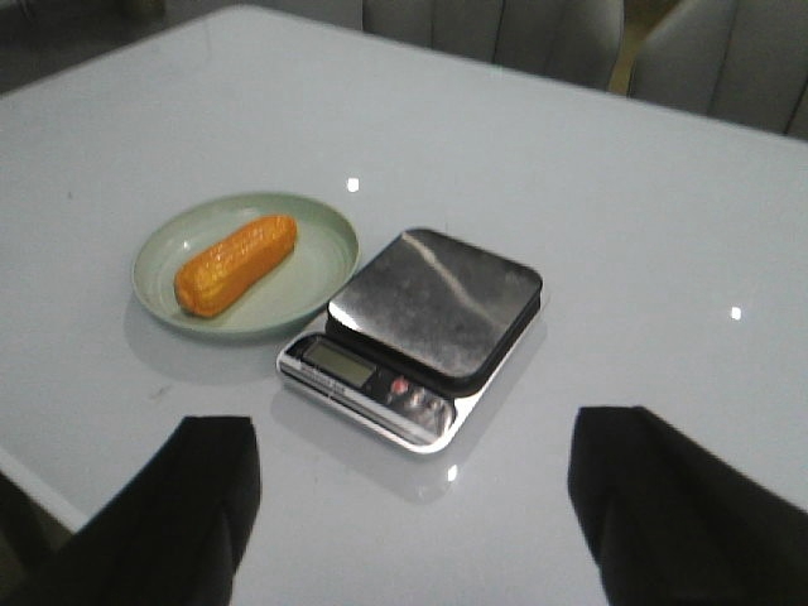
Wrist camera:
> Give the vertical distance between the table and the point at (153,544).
11.3 inches.
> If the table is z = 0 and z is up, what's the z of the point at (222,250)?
1.7 inches.
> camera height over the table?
14.3 inches.
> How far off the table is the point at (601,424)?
10.9 inches.
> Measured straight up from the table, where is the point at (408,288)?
1.5 inches.
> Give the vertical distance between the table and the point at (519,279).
1.5 inches.
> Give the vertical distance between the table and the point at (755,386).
0.0 inches.
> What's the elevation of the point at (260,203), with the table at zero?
0.7 inches.
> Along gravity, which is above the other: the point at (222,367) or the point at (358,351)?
The point at (358,351).
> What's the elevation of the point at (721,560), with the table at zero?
11.4 inches.
